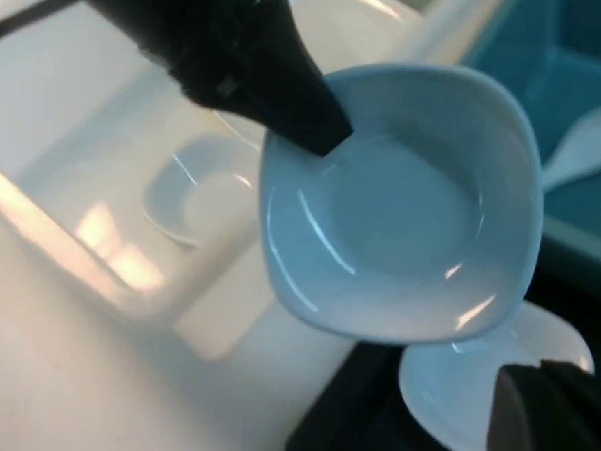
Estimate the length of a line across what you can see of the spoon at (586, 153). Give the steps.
Physical size: about 4.9 cm
Endpoints: (572, 125), (596, 172)
Size in pixels = sqrt((596 - 572)^2 + (172 - 125)^2) = 53 px
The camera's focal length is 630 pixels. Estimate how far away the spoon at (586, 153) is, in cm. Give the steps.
Depth = focal length * physical size / size in pixels = 630 * 4.9 / 53 = 58.2 cm
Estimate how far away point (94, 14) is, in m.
0.68
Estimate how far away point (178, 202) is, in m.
0.60
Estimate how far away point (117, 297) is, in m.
0.40
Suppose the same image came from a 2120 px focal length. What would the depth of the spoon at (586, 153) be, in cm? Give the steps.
Depth = focal length * physical size / size in pixels = 2120 * 4.9 / 53 = 196.0 cm
